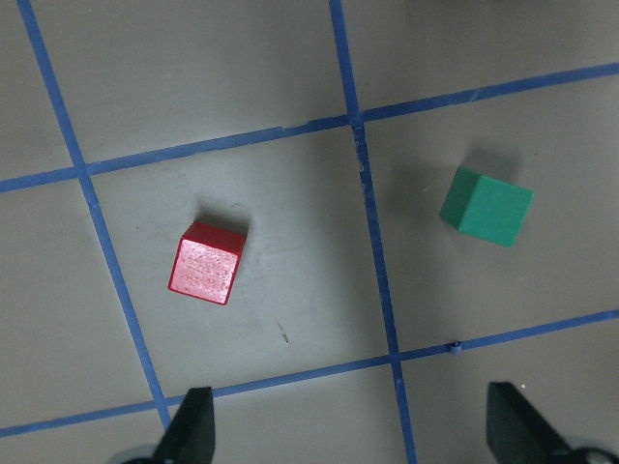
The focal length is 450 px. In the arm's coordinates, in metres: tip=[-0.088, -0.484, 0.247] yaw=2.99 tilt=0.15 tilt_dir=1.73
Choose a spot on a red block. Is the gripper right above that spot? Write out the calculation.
Red block: pixel (209, 251)
Spot straight below the gripper: (314, 227)
Gap right in the image ~ -0.085 m
Gap up in the image ~ -0.005 m
Image right, in the arm's axes = (cos(yaw), sin(yaw)) = (cos(2.99), sin(2.99)) = (-0.989, 0.151)
Image up, in the arm's axes = (-sin(yaw), cos(yaw)) = (-0.151, -0.989)
Move = gap right * image right + gap up * image up = -0.085 * (-0.989, 0.151) + (-0.005) * (-0.151, -0.989) = (0.085, -0.008) m
New position = tip + move = (-0.088, -0.484) + (0.085, -0.008) = (-0.003, -0.492) m
Distance to move = sqrt(0.085**2 + (-0.008)**2) = 0.085 m
Lined up (within 0.02 m)? 0.085 >= 0.02, so no
